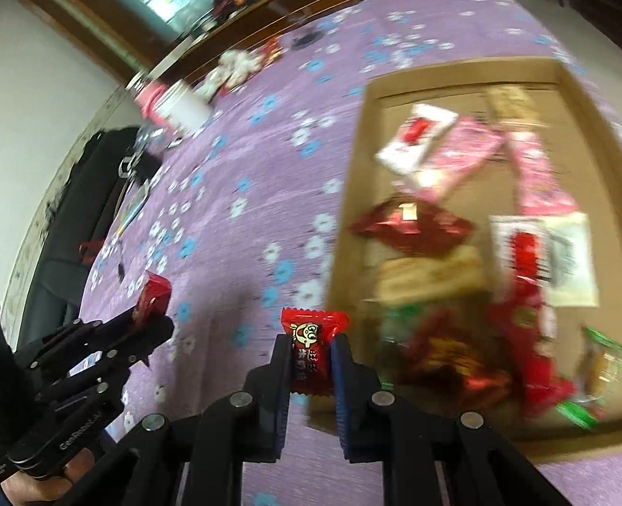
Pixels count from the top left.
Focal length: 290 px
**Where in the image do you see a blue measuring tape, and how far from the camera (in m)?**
I don't see the blue measuring tape anywhere in the frame.

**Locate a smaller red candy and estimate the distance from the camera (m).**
(313, 350), 0.116 m

